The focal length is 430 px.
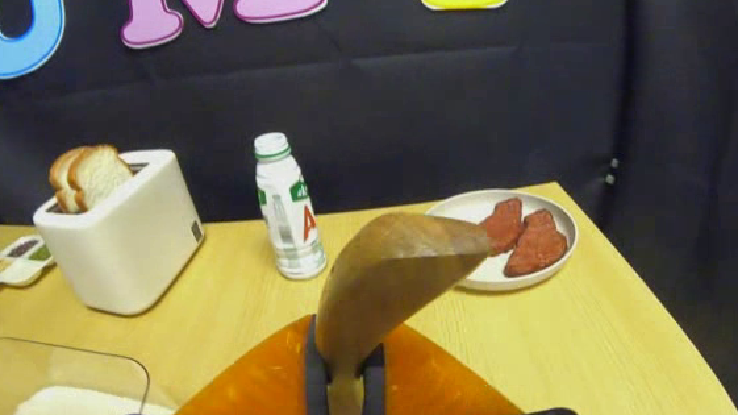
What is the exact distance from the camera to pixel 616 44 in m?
0.664

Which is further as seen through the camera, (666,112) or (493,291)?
(666,112)

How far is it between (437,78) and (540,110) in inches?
8.48

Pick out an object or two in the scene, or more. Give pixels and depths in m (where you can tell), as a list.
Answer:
- small bottle (291, 207): 0.465 m
- wooden spoon (392, 277)
- white toaster (126, 227): 0.431 m
- orange mat (254, 398): 0.095 m
- wooden table (603, 359): 0.326 m

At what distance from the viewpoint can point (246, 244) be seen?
60.5cm

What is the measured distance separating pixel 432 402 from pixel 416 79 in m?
0.647

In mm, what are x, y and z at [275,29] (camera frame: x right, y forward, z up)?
(-149, 602, 318)

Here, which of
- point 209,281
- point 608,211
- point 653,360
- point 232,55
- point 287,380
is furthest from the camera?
point 608,211

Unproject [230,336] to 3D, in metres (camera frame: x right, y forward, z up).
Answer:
(-0.148, 0.433, -0.168)

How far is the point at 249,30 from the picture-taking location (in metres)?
0.598

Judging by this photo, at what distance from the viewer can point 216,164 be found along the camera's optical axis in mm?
712

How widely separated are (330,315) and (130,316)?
0.475 metres

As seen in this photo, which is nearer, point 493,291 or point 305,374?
point 305,374

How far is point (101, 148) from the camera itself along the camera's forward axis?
443 millimetres

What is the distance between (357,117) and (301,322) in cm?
59.4

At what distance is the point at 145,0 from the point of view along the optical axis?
546mm

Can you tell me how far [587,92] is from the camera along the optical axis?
2.332 feet

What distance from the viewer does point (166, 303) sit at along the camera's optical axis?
486mm
